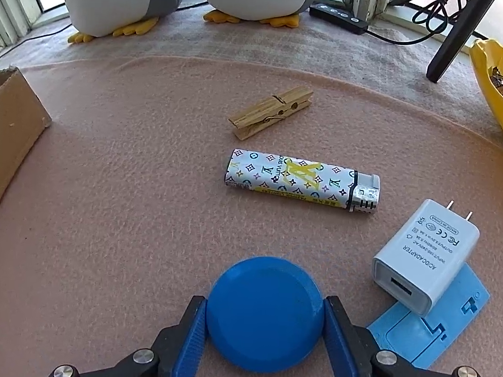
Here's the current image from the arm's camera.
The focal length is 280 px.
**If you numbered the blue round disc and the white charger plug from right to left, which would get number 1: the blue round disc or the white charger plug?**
the white charger plug

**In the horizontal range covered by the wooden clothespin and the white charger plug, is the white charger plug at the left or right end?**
right

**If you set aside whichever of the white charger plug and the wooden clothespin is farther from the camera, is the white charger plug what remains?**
yes

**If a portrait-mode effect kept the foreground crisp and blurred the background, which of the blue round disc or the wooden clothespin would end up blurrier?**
the wooden clothespin

